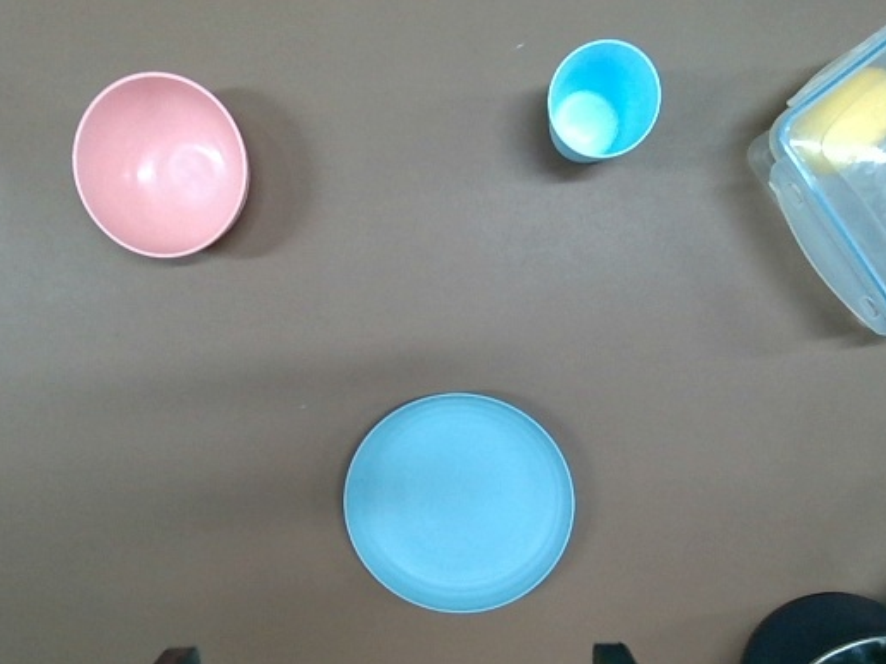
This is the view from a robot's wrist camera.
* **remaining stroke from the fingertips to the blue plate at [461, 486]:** 427 millimeters
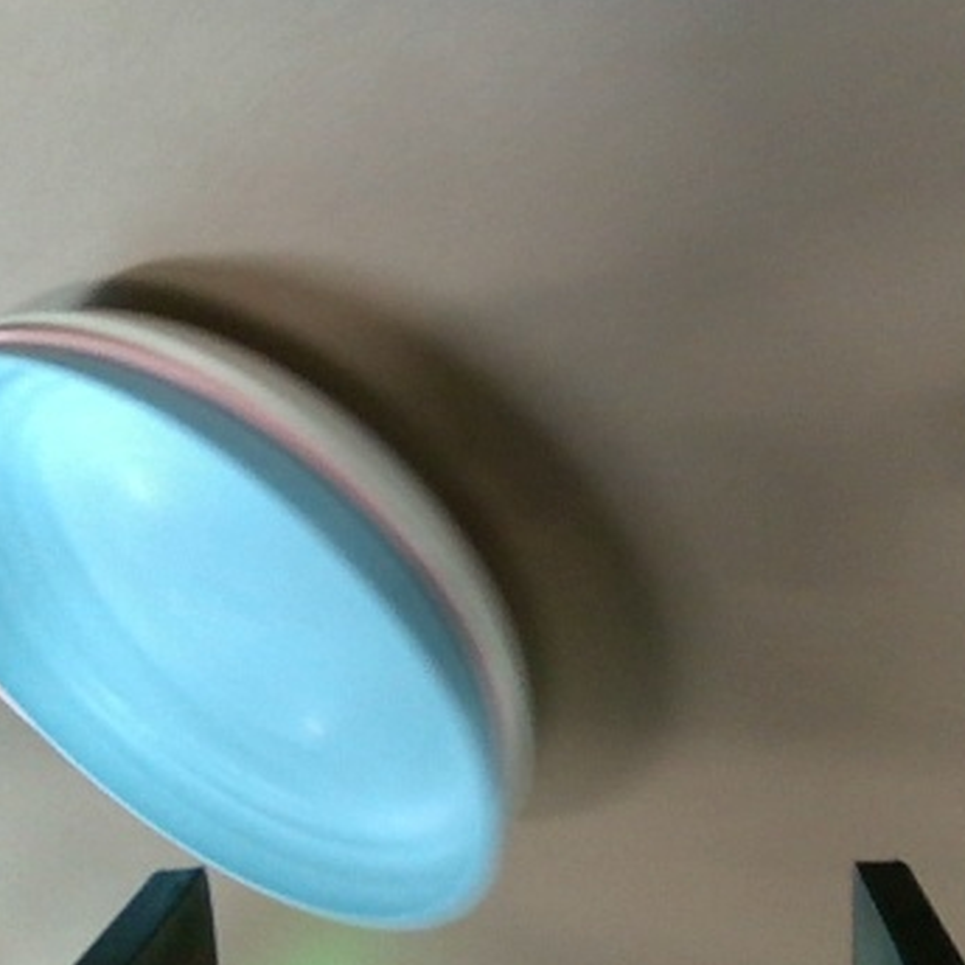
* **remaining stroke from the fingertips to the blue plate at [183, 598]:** 157 millimeters
